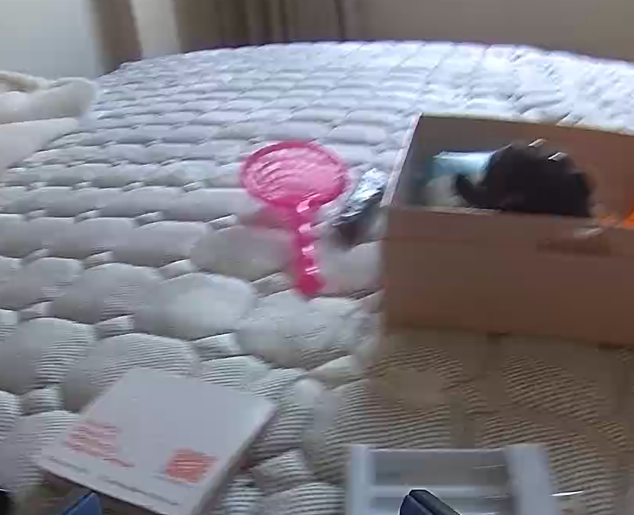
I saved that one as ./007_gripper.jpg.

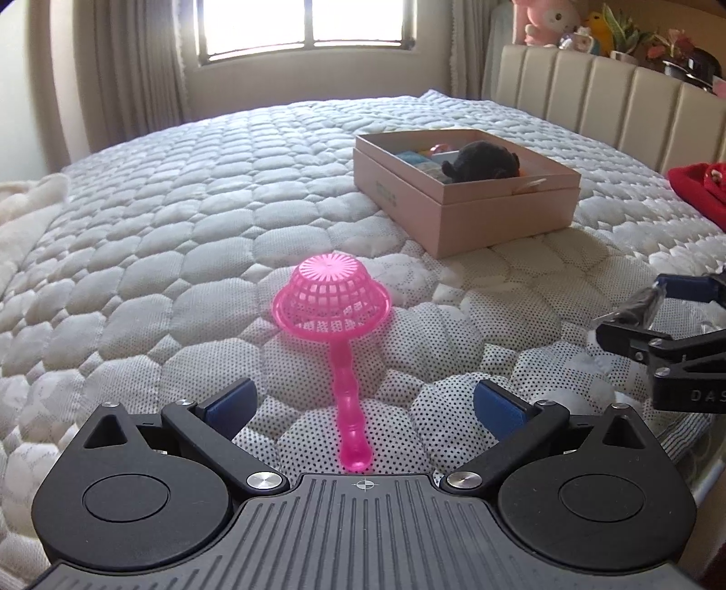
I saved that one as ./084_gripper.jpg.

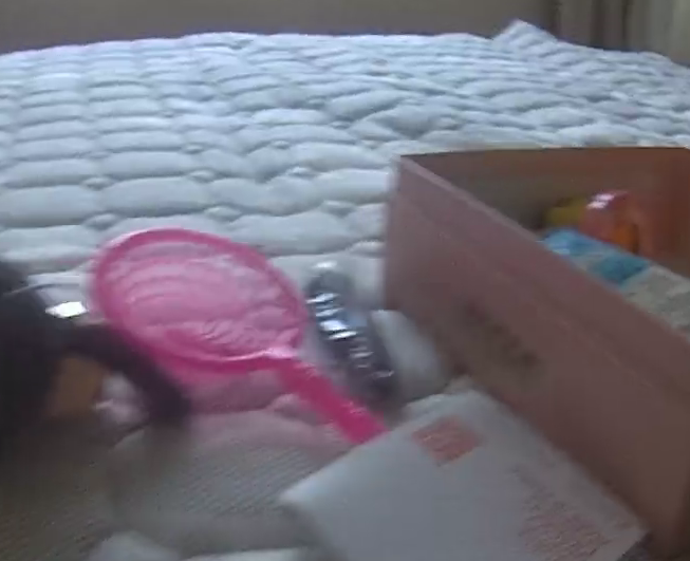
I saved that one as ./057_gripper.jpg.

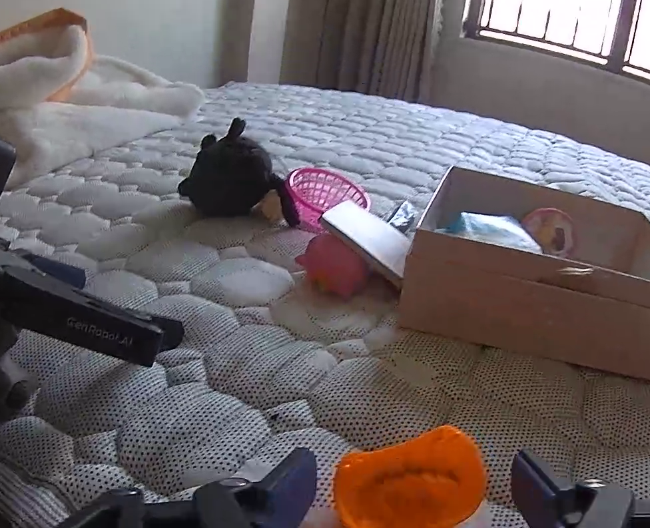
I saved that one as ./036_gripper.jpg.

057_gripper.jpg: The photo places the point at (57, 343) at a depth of 24.6 centimeters.
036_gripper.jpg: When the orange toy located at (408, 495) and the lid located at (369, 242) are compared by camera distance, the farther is the lid.
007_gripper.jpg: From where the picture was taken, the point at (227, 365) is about 28.8 centimeters away.
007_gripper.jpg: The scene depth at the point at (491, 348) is 28.5 centimeters.
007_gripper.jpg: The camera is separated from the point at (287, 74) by 100.7 centimeters.
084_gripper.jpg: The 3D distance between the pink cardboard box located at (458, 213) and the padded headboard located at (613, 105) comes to 108.1 centimeters.
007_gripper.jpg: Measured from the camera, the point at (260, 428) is 23.6 centimeters away.
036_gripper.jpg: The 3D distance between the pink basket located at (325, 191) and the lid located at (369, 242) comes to 12.2 centimeters.
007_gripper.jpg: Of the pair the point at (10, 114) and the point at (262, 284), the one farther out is the point at (10, 114).
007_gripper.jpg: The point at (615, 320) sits 26.9 centimeters from the camera.
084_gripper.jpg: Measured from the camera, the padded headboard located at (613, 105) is 76.5 centimeters away.
